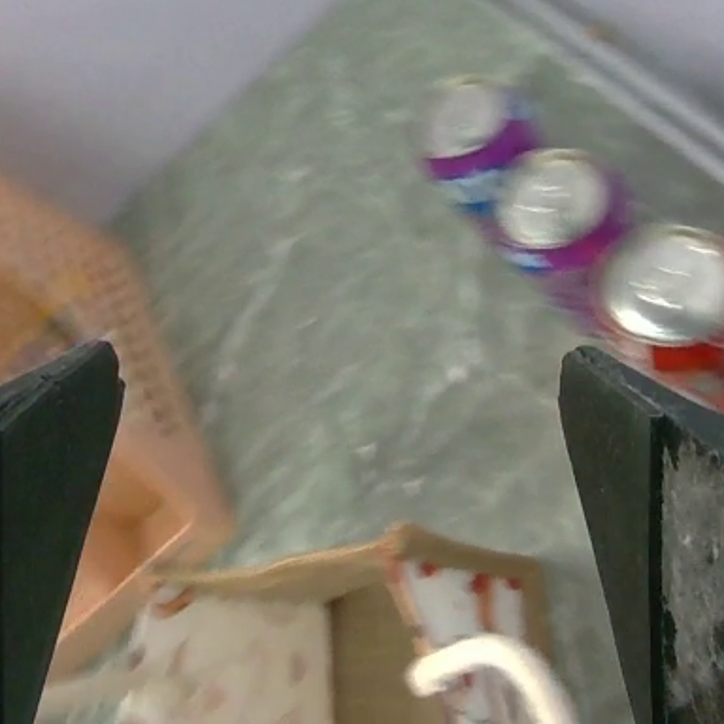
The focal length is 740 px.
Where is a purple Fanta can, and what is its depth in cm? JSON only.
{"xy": [477, 125], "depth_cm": 39.3}
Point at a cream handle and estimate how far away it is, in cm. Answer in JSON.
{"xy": [487, 649], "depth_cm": 23.2}
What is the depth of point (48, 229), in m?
0.610
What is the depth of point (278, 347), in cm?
55.1
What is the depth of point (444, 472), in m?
0.444
